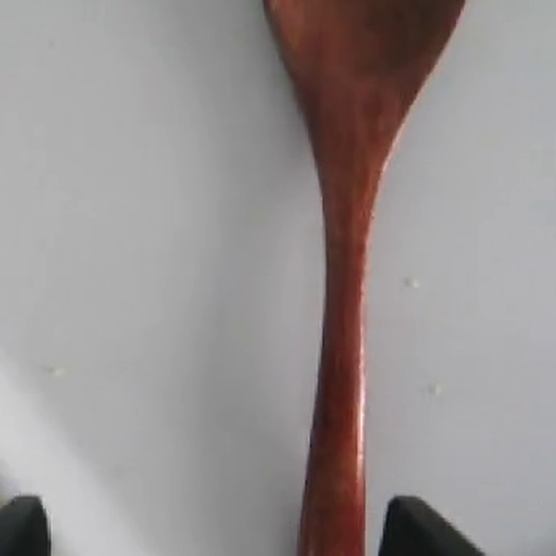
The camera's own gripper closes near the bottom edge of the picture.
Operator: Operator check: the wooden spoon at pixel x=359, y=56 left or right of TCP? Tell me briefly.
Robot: right
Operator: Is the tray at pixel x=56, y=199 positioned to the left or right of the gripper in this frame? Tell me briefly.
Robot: Confirmed: left.
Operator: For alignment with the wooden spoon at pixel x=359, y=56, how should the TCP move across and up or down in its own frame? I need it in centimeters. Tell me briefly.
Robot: Shift 2.8cm to the right and 7.1cm up.
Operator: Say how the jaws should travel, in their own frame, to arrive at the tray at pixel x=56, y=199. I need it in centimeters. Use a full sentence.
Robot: It's 3.5cm to the left, 4.1cm up and 7.4cm forward in the gripper's frame.
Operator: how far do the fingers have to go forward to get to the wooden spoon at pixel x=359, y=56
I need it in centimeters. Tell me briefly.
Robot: Still 6.0cm.
